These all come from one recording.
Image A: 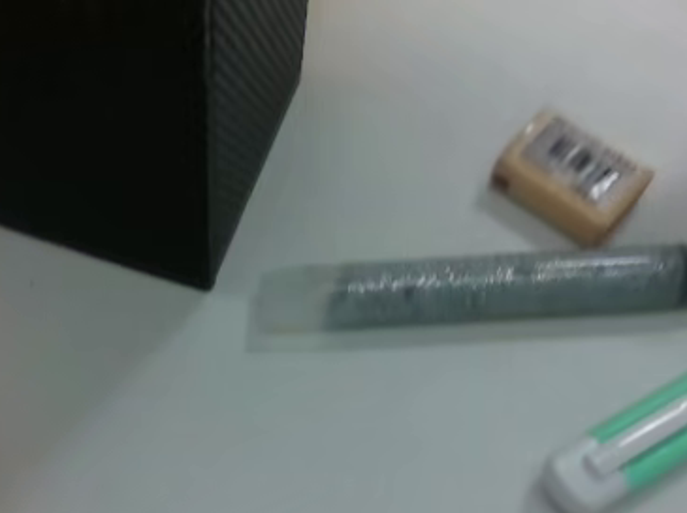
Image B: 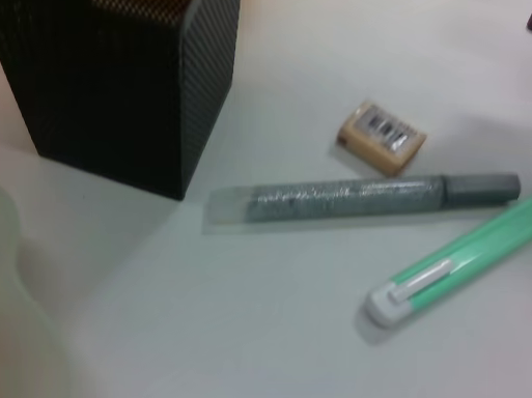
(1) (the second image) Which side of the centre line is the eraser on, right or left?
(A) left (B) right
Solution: (B)
